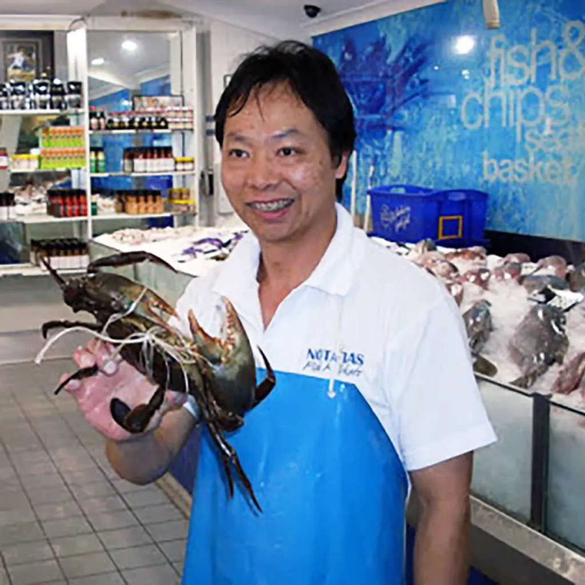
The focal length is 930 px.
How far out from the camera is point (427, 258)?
377cm

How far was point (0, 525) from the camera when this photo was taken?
13.8 ft

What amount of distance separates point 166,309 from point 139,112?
6.64 metres

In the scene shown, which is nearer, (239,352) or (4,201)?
(239,352)

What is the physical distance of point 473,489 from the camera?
2.67 metres

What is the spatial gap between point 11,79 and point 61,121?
51cm

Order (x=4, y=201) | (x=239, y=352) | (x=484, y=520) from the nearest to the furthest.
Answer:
(x=239, y=352), (x=484, y=520), (x=4, y=201)

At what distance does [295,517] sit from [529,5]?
16.1 ft

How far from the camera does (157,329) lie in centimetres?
147

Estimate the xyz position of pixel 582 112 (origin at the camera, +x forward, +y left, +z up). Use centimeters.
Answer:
(542, -170, 106)

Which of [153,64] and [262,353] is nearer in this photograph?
[262,353]

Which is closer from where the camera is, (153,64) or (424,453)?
(424,453)

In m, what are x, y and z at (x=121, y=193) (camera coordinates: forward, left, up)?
(7.88, 1.46, 0.84)

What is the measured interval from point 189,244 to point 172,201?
2852 millimetres

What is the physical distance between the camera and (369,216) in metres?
6.70

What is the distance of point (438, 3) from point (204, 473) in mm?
5560

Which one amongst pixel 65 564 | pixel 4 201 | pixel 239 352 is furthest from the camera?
pixel 4 201

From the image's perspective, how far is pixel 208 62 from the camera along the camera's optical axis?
830 centimetres

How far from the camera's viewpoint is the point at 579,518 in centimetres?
231

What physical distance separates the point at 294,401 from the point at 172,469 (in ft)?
10.9

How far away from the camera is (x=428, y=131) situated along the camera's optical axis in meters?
6.89

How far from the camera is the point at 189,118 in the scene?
8.02 metres

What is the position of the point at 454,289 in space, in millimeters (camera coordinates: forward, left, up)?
(3287, -575, 9)
